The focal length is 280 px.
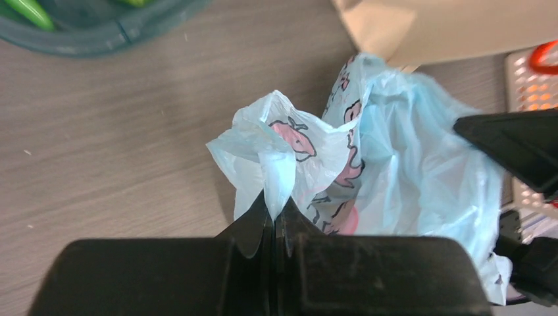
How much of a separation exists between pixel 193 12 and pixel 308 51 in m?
0.157

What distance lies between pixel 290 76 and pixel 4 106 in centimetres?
28.9

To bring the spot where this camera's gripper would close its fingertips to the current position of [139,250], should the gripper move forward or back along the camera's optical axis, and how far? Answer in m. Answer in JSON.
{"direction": "back", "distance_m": 0.116}

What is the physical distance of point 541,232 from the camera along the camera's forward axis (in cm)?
54.8

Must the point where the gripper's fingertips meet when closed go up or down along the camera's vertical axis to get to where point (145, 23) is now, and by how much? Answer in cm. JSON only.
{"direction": "up", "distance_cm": 12.5}

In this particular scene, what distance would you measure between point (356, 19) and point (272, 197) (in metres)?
0.329

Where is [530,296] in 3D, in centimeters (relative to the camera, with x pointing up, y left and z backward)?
(-18.8, -34.3, -38.5)

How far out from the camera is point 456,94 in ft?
1.458

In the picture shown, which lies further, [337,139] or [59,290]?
[337,139]

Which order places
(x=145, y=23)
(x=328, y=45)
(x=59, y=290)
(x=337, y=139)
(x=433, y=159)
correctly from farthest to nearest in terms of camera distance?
(x=328, y=45) → (x=433, y=159) → (x=145, y=23) → (x=337, y=139) → (x=59, y=290)

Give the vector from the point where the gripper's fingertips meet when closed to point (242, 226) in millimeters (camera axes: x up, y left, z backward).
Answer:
(-3, 8, 59)

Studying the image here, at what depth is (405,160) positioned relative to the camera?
261 mm

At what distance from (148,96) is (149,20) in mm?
97

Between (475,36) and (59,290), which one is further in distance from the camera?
(475,36)

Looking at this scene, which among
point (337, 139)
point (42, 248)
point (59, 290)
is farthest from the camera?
point (42, 248)

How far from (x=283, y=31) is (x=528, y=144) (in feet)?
0.875

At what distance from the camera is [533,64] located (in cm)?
32.9

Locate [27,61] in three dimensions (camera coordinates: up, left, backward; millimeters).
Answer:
(91, 236, -264)

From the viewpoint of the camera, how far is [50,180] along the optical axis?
0.918 feet

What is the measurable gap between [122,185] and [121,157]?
0.030 meters

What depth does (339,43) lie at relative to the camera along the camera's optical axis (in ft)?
1.209

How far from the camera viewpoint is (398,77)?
0.889 feet

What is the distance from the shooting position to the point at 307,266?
3.3 cm

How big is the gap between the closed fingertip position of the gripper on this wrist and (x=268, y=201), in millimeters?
34

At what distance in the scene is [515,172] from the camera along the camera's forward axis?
8.91 inches

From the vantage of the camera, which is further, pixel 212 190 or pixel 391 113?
pixel 212 190

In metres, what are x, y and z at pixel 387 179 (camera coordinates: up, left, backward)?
(-0.018, -0.096, -0.249)
